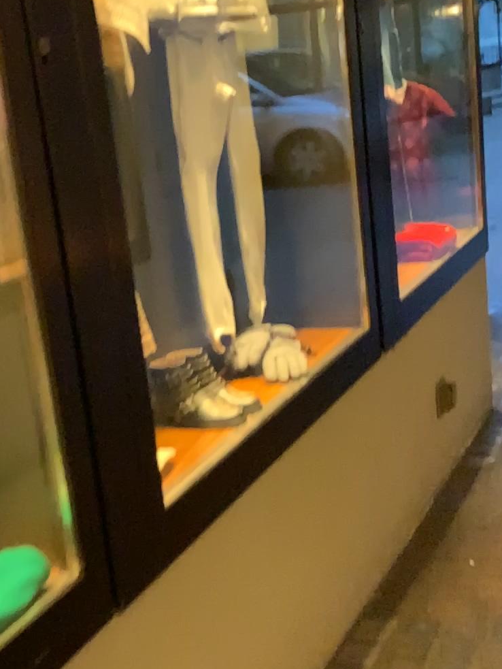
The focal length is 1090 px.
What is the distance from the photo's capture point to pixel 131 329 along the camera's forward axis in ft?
5.32

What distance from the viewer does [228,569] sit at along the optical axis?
1999 millimetres

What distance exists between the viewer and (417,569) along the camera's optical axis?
2.89m

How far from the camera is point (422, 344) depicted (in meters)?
3.16

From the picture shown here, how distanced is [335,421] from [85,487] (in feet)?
3.33

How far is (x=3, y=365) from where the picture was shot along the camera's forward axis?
5.03 feet

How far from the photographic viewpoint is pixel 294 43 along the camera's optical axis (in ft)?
8.56

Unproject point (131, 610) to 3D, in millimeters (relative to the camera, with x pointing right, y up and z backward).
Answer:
(-184, -425, -1672)

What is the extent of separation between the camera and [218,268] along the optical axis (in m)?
2.47

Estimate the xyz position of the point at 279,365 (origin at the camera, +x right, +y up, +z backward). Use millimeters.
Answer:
(61, -66, -2340)

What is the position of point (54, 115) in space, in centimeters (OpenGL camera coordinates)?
(-27, 30, -148)

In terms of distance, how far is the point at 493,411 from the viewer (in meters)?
4.03

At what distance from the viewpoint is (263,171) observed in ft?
8.65

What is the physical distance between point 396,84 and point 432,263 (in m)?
0.88
